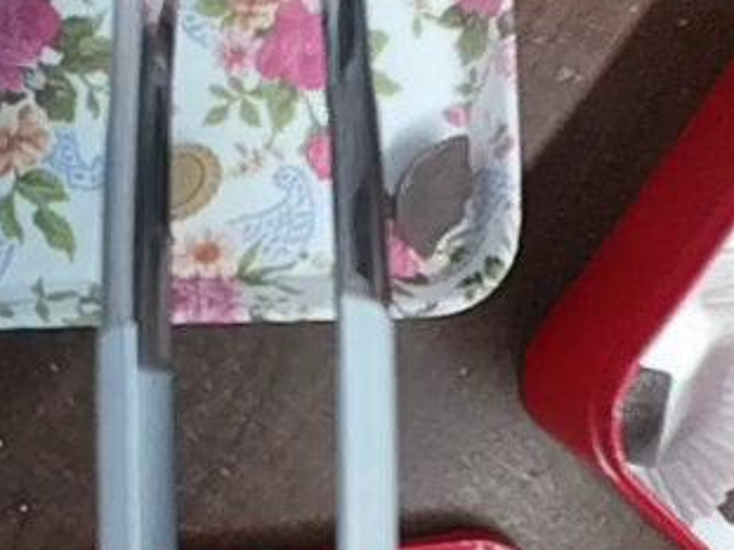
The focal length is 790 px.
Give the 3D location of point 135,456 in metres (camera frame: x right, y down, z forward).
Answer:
(-0.019, 0.015, 0.061)

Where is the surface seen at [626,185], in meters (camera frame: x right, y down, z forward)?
(0.076, -0.027, 0.226)

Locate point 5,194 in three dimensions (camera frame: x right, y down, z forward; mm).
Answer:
(-97, -24, 201)

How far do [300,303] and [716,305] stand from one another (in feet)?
0.401

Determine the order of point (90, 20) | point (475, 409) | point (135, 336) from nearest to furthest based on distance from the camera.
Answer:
point (135, 336), point (90, 20), point (475, 409)

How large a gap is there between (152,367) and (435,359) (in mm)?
161

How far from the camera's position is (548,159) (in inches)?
8.77

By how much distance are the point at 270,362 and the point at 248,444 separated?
24 millimetres

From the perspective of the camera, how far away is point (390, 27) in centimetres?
21.3

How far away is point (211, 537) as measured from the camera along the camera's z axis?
215 millimetres

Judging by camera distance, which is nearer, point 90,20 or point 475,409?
point 90,20

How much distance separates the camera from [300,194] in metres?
0.211

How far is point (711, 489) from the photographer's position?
0.681 feet

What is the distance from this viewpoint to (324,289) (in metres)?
0.208

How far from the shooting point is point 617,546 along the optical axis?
230mm

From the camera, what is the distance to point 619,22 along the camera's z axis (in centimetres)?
22.4

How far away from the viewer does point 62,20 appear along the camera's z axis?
20.1cm

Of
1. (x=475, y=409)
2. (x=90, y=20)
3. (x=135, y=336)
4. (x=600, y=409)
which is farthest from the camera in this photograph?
(x=475, y=409)

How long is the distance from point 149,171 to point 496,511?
18.3 centimetres

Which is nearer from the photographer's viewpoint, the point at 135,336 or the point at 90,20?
the point at 135,336

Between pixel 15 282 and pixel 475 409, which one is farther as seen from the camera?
pixel 475 409

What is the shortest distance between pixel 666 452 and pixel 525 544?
50 mm

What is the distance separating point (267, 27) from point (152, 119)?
146mm
